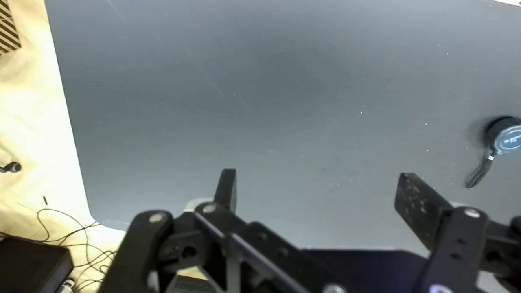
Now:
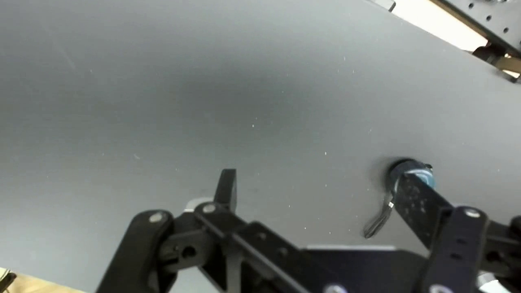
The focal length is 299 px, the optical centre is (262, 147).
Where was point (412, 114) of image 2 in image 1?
[506, 79]
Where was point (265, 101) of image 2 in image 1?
[370, 92]
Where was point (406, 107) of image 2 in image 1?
[500, 73]
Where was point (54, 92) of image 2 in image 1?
[208, 114]
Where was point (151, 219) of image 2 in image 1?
on the gripper
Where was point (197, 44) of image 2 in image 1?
[312, 60]
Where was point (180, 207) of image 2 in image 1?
[305, 183]
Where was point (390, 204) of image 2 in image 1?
[490, 157]
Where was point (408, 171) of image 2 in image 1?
[507, 128]
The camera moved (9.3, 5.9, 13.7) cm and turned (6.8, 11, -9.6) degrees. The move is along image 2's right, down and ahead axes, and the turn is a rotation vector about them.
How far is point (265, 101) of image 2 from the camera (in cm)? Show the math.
Same point in image 1: (370, 92)
Lens distortion: small
Corrected for the turn = (370, 92) rotated by (-6.8, -11, 9.6) degrees = (312, 143)
Shift in x = 312 − 265 = 47 px
Pixels from centre = 312 − 262 = 50 px
Depth = (focal length × move right − pixels from centre × move ahead) / shift = (299 × 9.3 − 50 × 13.7) / 47 = (2780.7 − 685) / 47 = 2095.7 / 47 = 44.6 cm
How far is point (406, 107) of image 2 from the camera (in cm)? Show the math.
Same point in image 1: (500, 73)
Lens distortion: small
Corrected for the turn = (500, 73) rotated by (-6.8, -11, 9.6) degrees = (420, 147)
Shift in y = 147 − 107 = 40 px
Pixels from centre = 147 − 147 = 0 px
Depth = (focal length × move down − pixels from centre × move ahead) / shift = (299 × 5.9 − 0 × 13.7) / 40 = (1764.1 − 0) / 40 = 1764.1 / 40 = 44.1 cm
